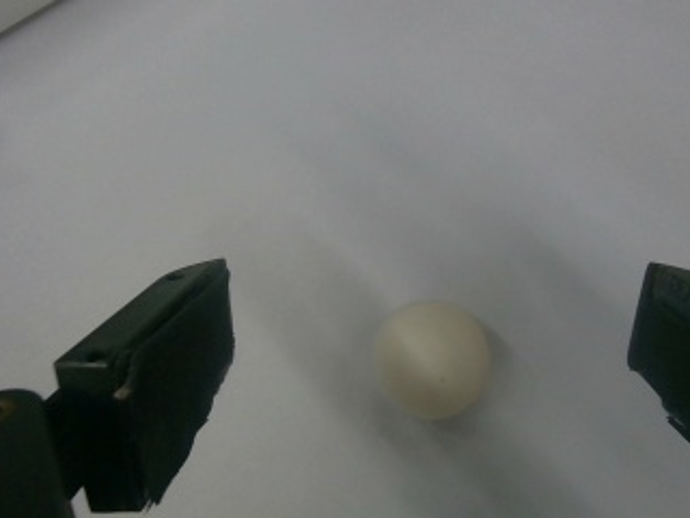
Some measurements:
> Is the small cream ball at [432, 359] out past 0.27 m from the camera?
Nope
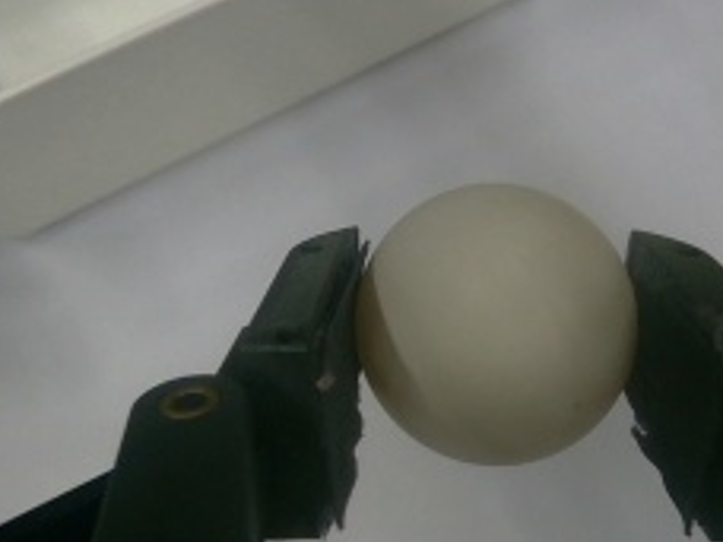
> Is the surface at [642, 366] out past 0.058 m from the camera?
Yep
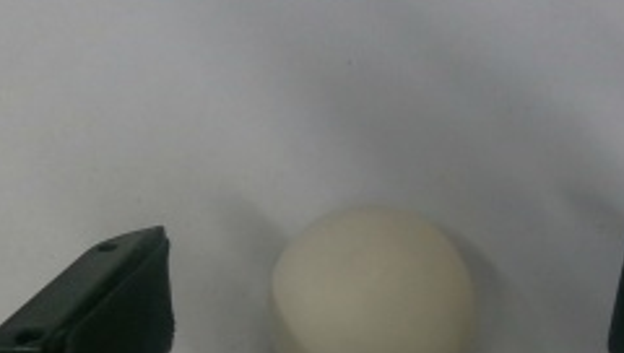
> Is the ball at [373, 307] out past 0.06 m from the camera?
Yep
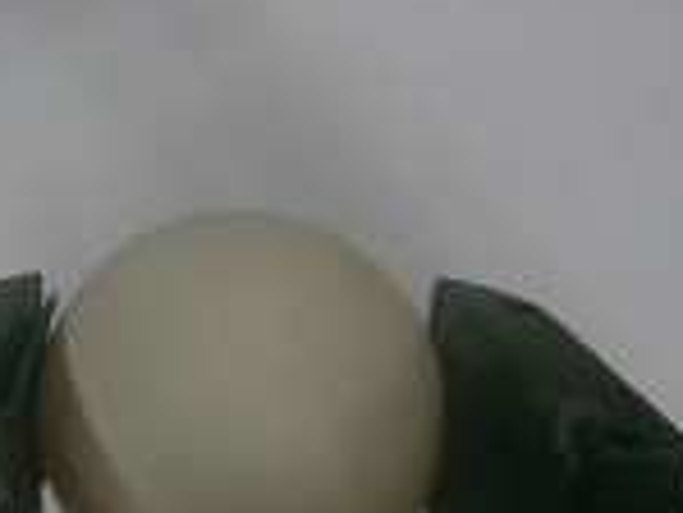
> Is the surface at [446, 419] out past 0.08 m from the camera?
Yep
